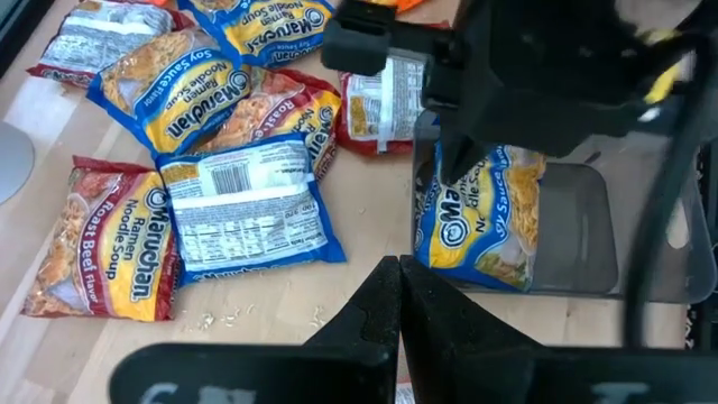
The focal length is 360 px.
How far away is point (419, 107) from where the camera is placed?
0.323 meters

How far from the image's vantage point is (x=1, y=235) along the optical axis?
34.6 cm

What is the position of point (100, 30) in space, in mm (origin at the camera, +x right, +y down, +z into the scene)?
(-273, -182, 374)

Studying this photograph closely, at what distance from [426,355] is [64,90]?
1.612 ft

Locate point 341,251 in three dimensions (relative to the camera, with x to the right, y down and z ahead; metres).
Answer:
(-0.018, 0.040, 0.316)

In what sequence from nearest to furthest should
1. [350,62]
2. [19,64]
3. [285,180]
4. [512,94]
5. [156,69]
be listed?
[512,94] → [350,62] → [285,180] → [156,69] → [19,64]

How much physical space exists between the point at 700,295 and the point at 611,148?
0.146 meters

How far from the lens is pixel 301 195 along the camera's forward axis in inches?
11.52

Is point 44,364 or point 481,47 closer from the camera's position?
point 481,47

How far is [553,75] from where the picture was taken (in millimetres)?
130

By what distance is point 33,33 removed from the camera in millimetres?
414

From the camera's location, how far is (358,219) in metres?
0.339

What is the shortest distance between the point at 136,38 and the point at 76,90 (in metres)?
0.096

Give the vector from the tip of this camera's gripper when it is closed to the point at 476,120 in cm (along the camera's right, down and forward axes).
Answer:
(3.6, -5.4, 3.8)

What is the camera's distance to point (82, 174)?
32.9 cm

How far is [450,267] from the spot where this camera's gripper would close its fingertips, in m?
0.165

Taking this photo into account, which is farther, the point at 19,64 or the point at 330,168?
the point at 19,64

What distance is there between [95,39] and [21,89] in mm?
109

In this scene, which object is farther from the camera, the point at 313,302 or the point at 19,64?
the point at 19,64

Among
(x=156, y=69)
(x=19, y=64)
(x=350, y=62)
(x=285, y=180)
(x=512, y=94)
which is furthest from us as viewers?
(x=19, y=64)

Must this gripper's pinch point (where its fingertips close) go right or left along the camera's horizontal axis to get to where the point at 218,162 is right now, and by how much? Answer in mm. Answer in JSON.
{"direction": "left", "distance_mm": 126}

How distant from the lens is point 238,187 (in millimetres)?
289

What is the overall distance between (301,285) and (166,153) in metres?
0.164

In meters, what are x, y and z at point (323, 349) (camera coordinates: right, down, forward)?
(-0.004, 0.014, 0.035)

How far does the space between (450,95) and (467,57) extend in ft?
0.091

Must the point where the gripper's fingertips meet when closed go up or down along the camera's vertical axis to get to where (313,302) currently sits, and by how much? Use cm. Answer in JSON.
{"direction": "down", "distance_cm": 6.6}

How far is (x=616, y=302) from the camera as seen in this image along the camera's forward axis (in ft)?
1.015
